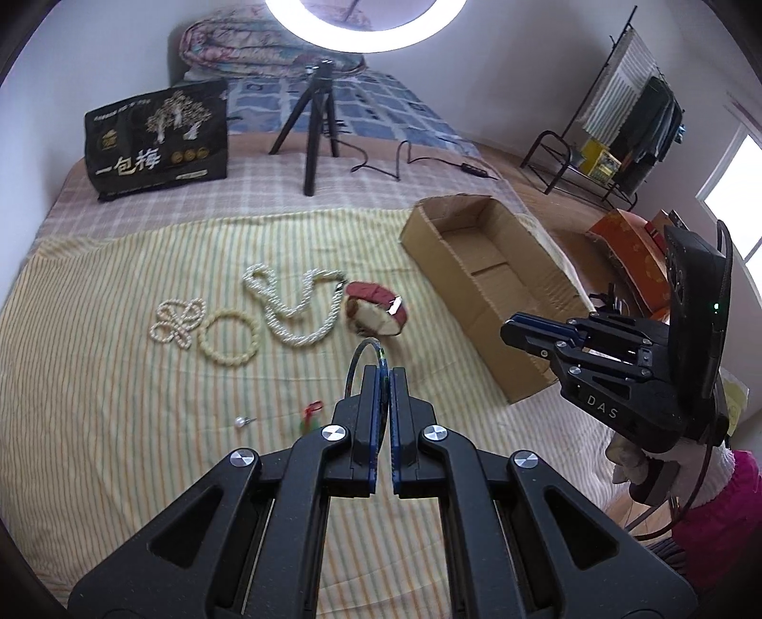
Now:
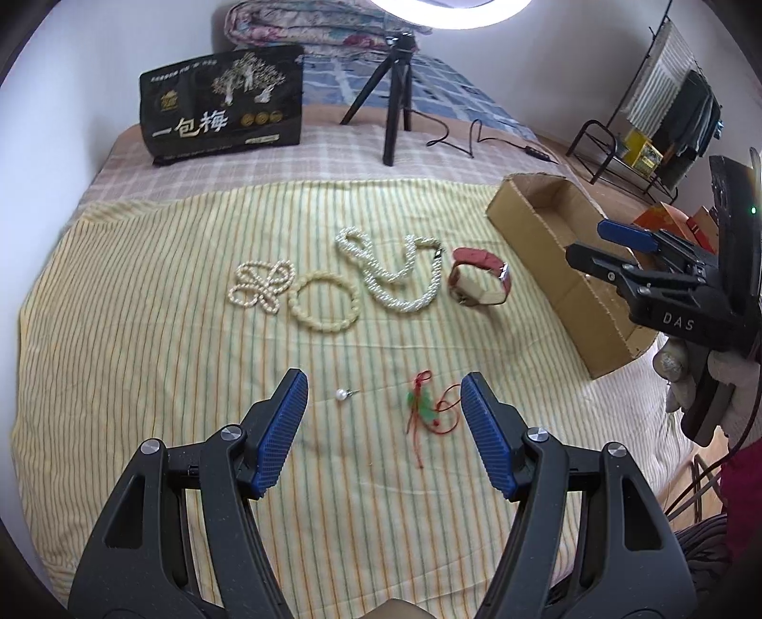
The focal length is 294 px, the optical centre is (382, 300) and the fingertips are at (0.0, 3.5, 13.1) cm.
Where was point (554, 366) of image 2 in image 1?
[461, 392]
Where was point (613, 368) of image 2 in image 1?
[535, 391]
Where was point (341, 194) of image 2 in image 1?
[255, 230]
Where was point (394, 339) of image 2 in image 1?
[288, 371]
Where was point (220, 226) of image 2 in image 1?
[148, 265]
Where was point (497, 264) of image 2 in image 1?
[386, 297]
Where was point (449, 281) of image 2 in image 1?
[347, 314]
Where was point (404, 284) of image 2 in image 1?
[301, 319]
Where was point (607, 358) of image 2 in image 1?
[524, 381]
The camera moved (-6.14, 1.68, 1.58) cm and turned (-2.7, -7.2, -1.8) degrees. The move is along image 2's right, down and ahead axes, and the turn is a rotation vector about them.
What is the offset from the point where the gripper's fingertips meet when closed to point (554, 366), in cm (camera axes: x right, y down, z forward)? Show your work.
Same point in image 1: (461, 392)
Lens distortion: too large to triangulate
Estimated depth: about 25.2 cm
Right of the camera: about 17.1 cm
Down from the camera: about 6.6 cm
From the fingertips = (right, down, depth) - fingertips = (17.1, 6.6, 25.2) - (0.0, 3.5, 13.1) = (17.1, 3.1, 12.1) cm
Between the fingers? no
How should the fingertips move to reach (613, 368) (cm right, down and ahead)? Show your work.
Same point in image 1: (535, 391)
Lens distortion: too large to triangulate
Estimated depth: about 22.8 cm
Right of the camera: about 23.9 cm
Down from the camera: about 7.0 cm
From the fingertips = (right, down, depth) - fingertips = (23.9, 7.0, 22.8) - (0.0, 3.5, 13.1) = (23.9, 3.5, 9.7) cm
Between the fingers? no
